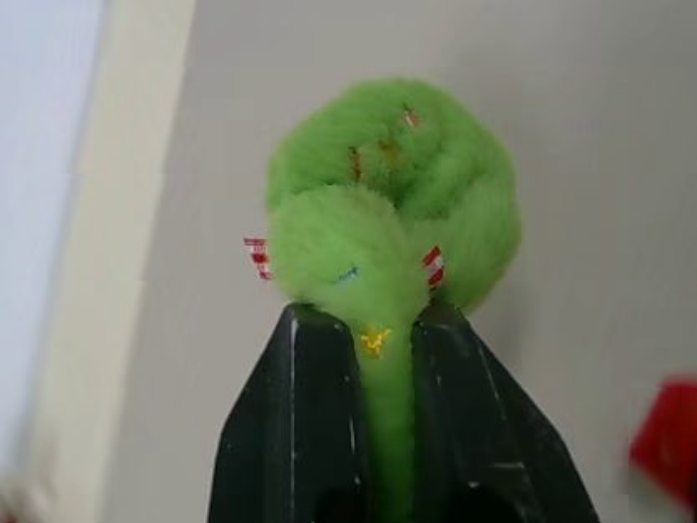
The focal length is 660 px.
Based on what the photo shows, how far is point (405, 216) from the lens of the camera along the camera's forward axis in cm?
9.7

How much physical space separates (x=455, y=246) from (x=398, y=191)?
1.2cm

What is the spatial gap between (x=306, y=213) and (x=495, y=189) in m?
0.031

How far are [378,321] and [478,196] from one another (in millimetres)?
31

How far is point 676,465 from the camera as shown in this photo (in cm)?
11.5

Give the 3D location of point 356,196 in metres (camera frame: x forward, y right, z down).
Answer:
(0.091, 0.001, -0.009)

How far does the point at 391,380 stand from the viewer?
76 mm

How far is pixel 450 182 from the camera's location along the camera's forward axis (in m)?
0.099

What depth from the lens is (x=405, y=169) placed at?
9.9cm

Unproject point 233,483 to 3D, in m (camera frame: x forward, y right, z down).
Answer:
(0.064, -0.011, 0.022)

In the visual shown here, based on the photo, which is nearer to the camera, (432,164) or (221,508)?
(221,508)

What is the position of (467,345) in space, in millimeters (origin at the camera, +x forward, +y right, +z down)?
(78, 14, 10)

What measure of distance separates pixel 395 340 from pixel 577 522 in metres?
0.027

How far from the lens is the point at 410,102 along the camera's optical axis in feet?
0.340

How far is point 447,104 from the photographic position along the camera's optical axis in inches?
4.18

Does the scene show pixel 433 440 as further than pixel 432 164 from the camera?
No

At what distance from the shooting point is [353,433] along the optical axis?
0.214 ft

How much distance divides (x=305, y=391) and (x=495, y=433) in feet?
0.065

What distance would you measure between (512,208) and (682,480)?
56 millimetres

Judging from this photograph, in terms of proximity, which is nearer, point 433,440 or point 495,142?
point 433,440

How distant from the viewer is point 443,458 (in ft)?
0.215
